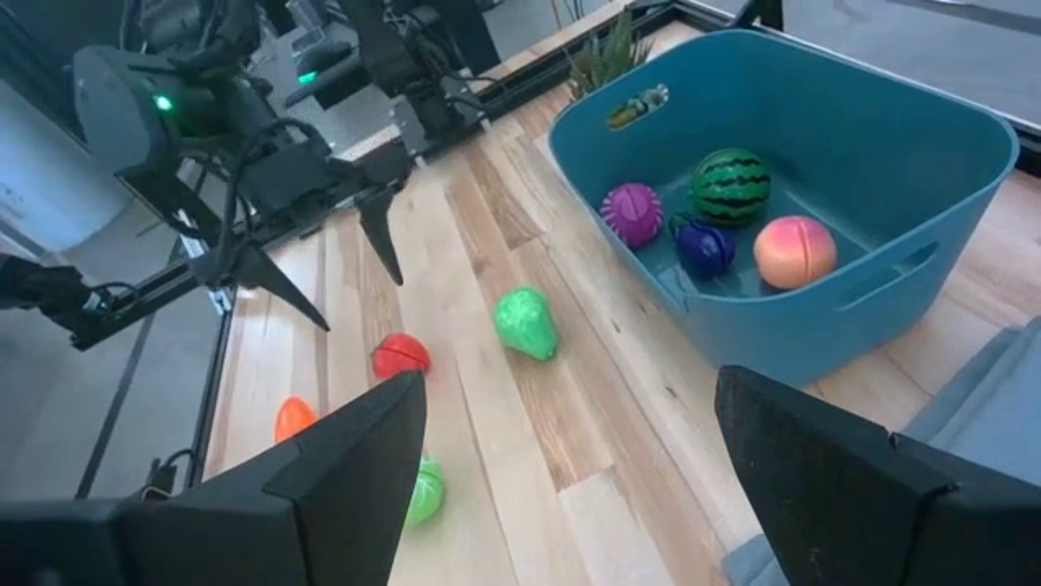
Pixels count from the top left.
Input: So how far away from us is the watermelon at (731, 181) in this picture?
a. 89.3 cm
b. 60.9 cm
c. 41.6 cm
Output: c. 41.6 cm
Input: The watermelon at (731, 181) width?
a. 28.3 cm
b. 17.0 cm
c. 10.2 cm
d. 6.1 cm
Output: d. 6.1 cm
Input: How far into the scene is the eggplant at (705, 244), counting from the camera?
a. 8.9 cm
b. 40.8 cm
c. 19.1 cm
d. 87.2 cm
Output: b. 40.8 cm
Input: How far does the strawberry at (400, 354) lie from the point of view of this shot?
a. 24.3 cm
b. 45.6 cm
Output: b. 45.6 cm
